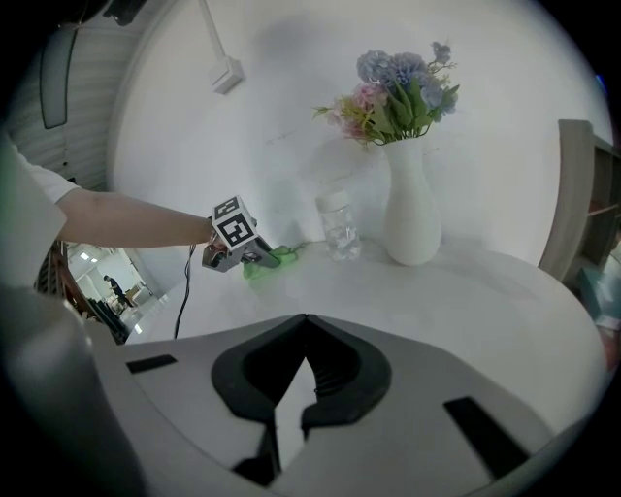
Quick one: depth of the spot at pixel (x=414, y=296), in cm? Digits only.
17.8
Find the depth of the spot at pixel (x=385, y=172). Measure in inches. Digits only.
11.8
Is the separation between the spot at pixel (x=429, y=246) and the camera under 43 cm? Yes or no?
Yes.
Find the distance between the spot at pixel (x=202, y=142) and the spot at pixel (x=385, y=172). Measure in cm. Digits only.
59.4
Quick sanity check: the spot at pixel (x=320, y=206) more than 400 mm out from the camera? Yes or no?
No.
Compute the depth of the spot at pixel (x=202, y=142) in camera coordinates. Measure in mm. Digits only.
390
